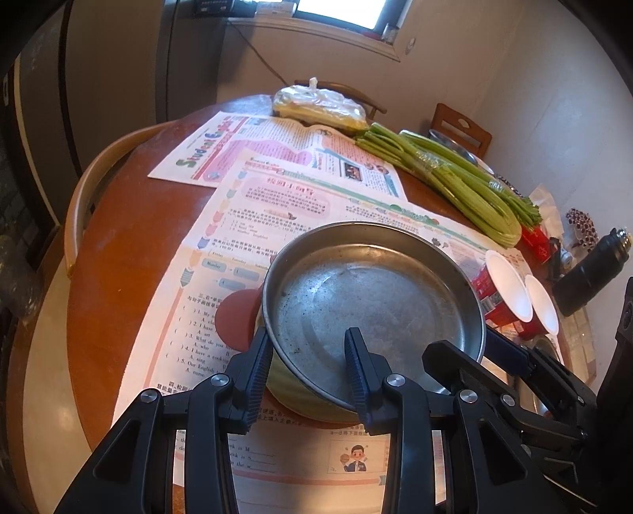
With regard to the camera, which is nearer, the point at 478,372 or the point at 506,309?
the point at 478,372

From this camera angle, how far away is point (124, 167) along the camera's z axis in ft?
0.824

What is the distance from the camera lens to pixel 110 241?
0.610 feet

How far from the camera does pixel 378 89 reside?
1035 millimetres

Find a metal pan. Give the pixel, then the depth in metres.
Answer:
(372, 293), 0.160 metres

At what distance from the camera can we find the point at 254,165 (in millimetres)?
303

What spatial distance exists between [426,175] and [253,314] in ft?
1.375

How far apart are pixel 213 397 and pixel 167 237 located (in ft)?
0.637

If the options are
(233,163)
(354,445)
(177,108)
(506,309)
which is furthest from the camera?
(177,108)

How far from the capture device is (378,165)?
415 millimetres

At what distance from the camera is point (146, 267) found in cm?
18.5

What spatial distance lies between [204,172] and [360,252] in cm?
23.0

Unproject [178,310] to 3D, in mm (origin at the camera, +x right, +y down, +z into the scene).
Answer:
(-107, 31, 172)

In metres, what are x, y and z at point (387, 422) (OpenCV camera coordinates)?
(0.024, 0.048, 0.064)

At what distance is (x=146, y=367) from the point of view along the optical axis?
13.9cm

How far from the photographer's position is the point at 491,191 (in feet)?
1.227

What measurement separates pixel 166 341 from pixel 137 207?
16.7 centimetres

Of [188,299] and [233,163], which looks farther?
[233,163]
